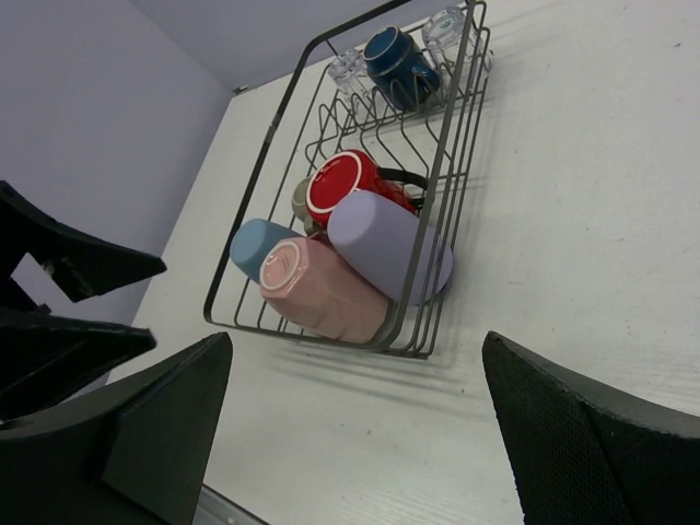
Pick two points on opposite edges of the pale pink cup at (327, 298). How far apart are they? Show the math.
Actual size: about 12.5 cm
Opposite edges: (269, 252), (373, 335)
Size in pixels = sqrt((373 - 269)^2 + (335 - 252)^2) = 133 px
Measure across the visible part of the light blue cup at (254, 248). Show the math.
Actual size: about 5.6 cm
Opposite edges: (238, 266), (276, 224)
Size in pixels = sqrt((276 - 238)^2 + (266 - 224)^2) = 57 px
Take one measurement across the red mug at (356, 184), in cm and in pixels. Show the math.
Actual size: about 11.3 cm
Opposite edges: (306, 193), (419, 175)
Size in pixels = sqrt((419 - 306)^2 + (193 - 175)^2) = 114 px
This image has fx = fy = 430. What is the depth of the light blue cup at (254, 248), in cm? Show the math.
Distance from the camera = focal length * actual size / size in pixels = 430 * 5.6 / 57 = 42.2 cm
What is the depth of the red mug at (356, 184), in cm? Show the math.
Distance from the camera = focal length * actual size / size in pixels = 430 * 11.3 / 114 = 42.6 cm
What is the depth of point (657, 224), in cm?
32.9
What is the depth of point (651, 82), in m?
0.38
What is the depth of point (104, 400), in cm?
8.8
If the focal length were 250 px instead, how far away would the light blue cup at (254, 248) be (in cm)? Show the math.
Distance from the camera = focal length * actual size / size in pixels = 250 * 5.6 / 57 = 24.6 cm
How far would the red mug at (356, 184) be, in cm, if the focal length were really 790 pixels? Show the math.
Distance from the camera = focal length * actual size / size in pixels = 790 * 11.3 / 114 = 78.3 cm
